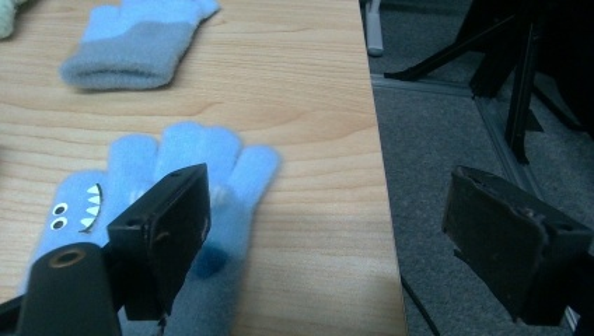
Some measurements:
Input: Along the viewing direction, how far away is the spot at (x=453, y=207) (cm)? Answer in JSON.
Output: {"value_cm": 8.9}
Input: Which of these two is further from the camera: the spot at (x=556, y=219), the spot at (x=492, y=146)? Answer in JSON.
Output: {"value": "spot at (x=492, y=146)"}
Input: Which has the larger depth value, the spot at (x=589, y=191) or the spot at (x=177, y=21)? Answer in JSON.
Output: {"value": "spot at (x=589, y=191)"}
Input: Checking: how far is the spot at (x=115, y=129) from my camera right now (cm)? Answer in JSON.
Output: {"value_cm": 15.7}
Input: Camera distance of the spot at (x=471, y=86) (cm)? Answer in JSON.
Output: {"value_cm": 118.5}
